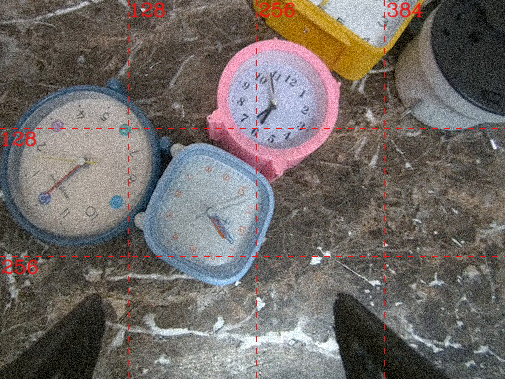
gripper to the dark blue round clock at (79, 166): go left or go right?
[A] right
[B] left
B
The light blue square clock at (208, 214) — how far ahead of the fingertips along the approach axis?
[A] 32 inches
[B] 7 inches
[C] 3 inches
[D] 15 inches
C
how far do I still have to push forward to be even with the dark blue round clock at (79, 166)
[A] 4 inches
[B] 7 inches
A
